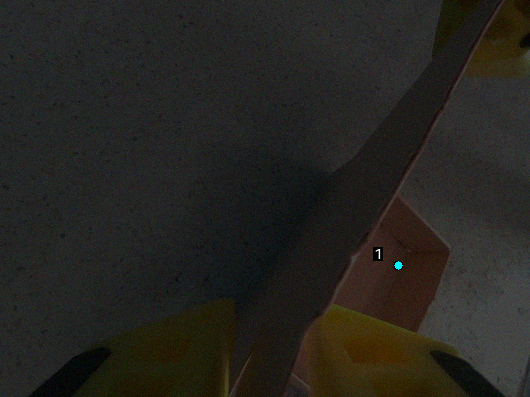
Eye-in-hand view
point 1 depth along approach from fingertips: 154 mm.
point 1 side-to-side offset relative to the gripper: Right by 110 mm.
